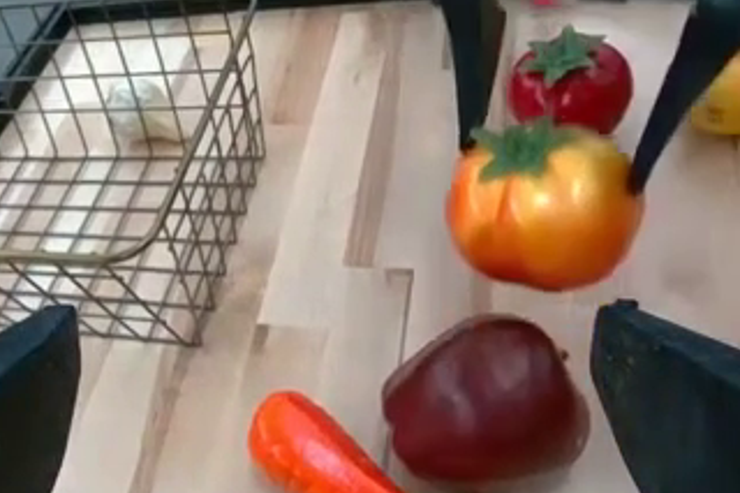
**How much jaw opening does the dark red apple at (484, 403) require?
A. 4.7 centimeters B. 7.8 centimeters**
B.

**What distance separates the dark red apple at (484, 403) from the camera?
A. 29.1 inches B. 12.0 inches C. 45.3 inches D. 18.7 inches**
B.

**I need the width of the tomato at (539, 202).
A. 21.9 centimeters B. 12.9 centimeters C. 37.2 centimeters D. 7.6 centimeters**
D.

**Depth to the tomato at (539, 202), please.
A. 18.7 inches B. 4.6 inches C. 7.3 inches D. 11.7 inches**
D.

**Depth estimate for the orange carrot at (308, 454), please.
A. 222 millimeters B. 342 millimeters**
B.

